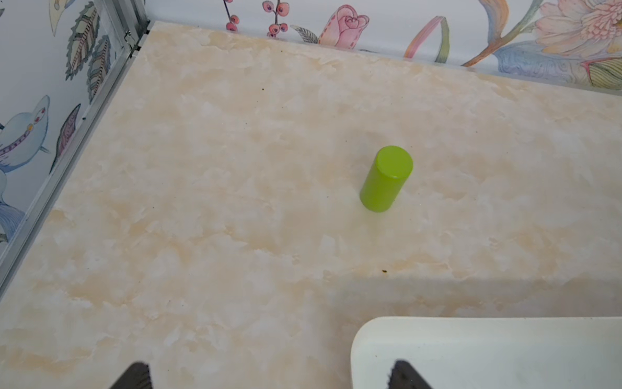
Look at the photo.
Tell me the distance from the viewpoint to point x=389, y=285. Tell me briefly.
Approximately 29.8 cm.
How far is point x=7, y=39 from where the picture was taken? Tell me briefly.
It's about 28.2 cm away.
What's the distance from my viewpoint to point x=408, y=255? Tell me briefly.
Its depth is about 31.2 cm.
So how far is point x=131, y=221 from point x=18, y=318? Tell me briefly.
It comes to 10.6 cm.
